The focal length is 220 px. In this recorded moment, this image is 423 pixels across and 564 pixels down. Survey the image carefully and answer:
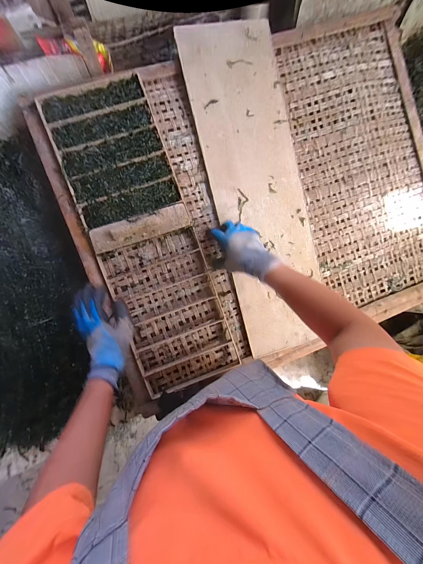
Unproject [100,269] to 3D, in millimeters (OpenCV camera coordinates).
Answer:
(-255, -28, 507)

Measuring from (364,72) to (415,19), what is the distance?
431 millimetres

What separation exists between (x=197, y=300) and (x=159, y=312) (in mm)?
98

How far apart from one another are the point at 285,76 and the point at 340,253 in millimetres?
482

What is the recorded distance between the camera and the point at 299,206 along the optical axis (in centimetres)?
57.4

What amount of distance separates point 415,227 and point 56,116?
971mm

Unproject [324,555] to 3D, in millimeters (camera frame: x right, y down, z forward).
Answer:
(65, 158, 128)

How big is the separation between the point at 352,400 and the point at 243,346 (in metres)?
0.364

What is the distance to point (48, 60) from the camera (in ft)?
1.626

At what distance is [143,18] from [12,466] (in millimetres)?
1121

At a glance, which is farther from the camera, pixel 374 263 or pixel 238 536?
pixel 374 263

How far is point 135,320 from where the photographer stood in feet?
1.760

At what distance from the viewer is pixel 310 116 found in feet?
1.920

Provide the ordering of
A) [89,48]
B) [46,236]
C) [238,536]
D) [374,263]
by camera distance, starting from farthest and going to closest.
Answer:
[374,263] > [46,236] > [89,48] > [238,536]

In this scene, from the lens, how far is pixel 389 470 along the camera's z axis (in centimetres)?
14.9

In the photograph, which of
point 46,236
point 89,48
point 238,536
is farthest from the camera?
point 46,236

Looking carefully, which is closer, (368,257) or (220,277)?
(220,277)

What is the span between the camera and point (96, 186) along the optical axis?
0.502 meters

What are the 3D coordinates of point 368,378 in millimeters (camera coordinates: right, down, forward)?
(166, 102, 234)

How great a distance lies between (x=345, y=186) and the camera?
607mm

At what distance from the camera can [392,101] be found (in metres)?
0.601

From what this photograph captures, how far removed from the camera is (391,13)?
58.2cm
